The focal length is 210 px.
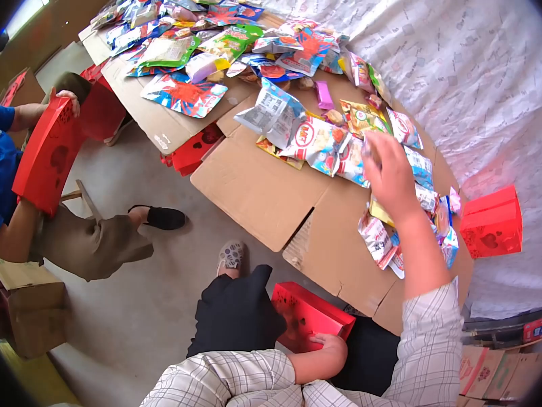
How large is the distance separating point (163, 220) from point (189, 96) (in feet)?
1.709

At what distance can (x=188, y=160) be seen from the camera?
56.4 centimetres

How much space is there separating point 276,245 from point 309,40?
0.544m

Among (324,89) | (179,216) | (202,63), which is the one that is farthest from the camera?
(179,216)

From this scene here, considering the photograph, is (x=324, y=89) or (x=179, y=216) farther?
(x=179, y=216)

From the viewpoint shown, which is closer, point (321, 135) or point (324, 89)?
point (321, 135)

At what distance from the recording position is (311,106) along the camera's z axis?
0.460 metres

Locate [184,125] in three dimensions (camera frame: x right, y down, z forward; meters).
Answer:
(-0.182, -0.161, 0.385)

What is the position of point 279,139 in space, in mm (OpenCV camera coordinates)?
(16, -126, 396)

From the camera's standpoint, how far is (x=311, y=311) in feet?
1.603

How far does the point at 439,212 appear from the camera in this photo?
1.497 ft

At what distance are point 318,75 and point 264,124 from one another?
0.283 meters

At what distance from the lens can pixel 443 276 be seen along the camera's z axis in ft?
0.773

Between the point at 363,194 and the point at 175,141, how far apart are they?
41.3 centimetres

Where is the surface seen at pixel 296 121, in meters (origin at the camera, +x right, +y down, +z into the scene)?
(0.053, -0.172, 0.414)

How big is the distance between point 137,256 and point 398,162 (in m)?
0.601

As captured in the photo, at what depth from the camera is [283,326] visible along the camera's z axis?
1.240ft

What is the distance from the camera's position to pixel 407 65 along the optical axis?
17.24 inches

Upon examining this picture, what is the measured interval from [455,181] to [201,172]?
2.967 ft

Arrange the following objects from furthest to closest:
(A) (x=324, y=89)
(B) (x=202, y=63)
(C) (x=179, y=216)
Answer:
(C) (x=179, y=216) > (A) (x=324, y=89) > (B) (x=202, y=63)

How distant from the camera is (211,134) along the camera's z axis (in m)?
0.604

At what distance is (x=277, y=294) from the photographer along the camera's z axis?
591mm
